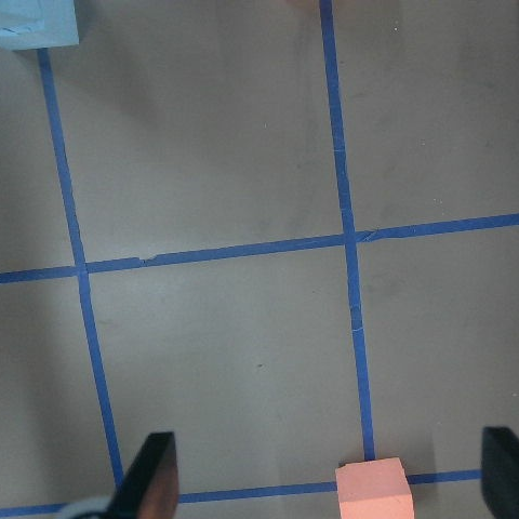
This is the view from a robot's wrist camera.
1. Give the fingertip-relative position of the grid seen at (x=349, y=238), gripper frame. Reply in plain English.
0.041 m to the right, 0.045 m up and 0.289 m forward to reach the grid seen at (x=349, y=238).
